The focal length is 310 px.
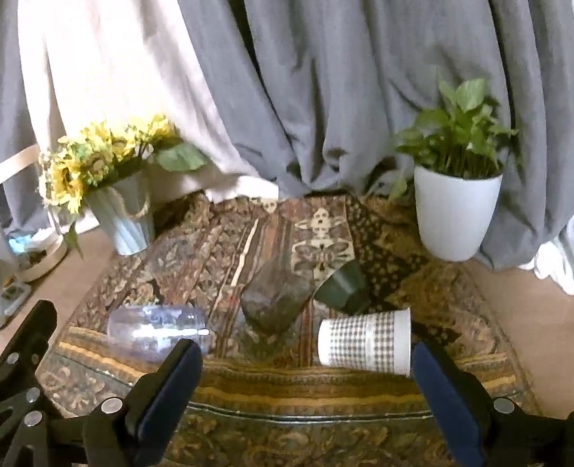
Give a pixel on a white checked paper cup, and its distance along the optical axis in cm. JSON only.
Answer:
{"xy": [365, 341], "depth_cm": 28.1}

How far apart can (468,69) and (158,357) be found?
58.1 centimetres

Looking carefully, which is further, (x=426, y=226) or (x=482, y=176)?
(x=426, y=226)

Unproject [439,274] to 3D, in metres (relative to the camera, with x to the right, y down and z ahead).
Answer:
(0.230, 0.059, 0.425)

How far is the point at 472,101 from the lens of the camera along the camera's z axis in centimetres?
35.6

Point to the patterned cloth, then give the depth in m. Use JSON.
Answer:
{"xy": [303, 441], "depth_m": 0.247}

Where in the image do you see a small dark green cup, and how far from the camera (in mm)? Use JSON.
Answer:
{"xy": [345, 287], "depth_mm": 365}

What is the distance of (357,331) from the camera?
29.0 centimetres

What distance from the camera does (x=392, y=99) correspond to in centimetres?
51.9

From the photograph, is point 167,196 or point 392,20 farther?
point 167,196

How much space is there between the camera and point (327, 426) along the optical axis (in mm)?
258

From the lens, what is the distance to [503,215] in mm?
405

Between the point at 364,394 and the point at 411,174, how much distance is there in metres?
0.424

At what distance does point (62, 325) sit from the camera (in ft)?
1.386

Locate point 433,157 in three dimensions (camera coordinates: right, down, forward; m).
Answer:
(0.205, -0.111, 0.396)

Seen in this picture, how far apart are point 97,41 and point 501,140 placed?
2.610 ft

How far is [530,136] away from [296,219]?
0.455 metres

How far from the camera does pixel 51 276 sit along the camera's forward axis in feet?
1.878

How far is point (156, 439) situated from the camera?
0.065 meters

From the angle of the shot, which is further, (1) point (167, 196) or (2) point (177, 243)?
(1) point (167, 196)

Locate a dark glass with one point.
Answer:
(275, 302)
